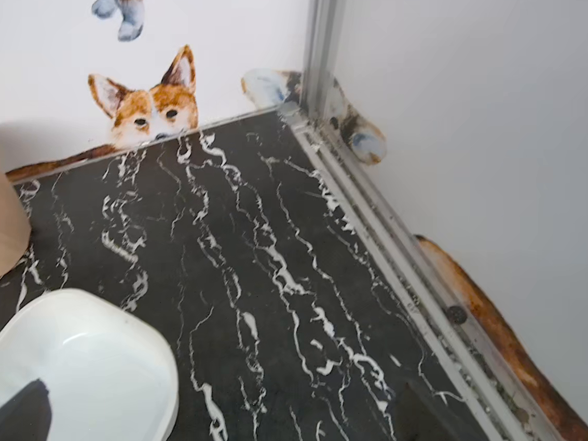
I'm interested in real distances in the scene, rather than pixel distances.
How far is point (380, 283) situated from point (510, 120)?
18.0 centimetres

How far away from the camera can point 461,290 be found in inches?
16.76

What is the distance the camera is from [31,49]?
35.6 cm

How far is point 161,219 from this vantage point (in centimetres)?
40.6

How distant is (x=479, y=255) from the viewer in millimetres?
416

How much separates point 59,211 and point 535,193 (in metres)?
0.504

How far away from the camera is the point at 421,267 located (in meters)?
0.429

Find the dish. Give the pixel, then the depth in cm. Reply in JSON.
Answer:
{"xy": [74, 353], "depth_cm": 31.2}

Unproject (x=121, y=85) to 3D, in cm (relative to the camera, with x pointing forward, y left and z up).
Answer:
(43.8, 23.9, 17.5)

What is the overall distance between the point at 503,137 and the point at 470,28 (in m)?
0.098

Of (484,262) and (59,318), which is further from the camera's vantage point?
(484,262)

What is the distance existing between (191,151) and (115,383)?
0.947 ft

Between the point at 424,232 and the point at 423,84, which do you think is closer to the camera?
the point at 423,84

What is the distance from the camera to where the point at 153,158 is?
0.460m

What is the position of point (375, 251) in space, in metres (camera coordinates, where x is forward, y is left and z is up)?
(0.421, -0.086, -0.032)

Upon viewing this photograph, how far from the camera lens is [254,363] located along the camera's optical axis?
33.2cm

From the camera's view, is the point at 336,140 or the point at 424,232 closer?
the point at 424,232

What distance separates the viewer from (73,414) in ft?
0.938
